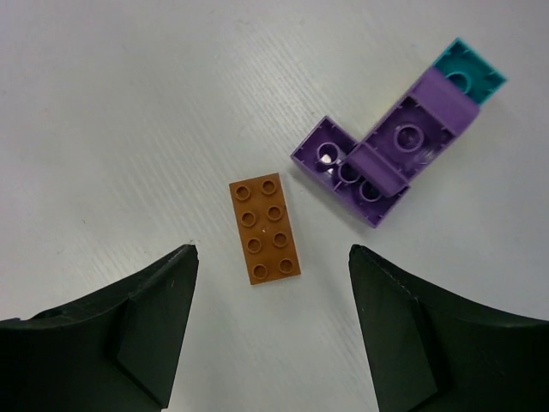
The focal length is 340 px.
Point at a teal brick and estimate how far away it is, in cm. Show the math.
Position in the image: (470, 70)
Edge pixels: (445, 51), (492, 93)
Size in pixels = sqrt((492 - 445)^2 + (93 - 51)^2) = 63 px
Physical size: about 3.0 cm
Depth = focal length * physical size / size in pixels = 340 * 3.0 / 63 = 16.2 cm
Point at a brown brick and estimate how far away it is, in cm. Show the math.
Position in the image: (264, 229)
Edge pixels: (254, 178), (276, 279)
Size in pixels = sqrt((276 - 254)^2 + (279 - 178)^2) = 103 px
Physical size: about 6.2 cm
Depth = focal length * physical size / size in pixels = 340 * 6.2 / 103 = 20.5 cm
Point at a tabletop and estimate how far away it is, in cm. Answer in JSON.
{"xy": [103, 103], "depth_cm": 21.9}
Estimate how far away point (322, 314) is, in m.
0.210
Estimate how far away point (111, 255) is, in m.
0.215
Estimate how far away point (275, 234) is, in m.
0.200
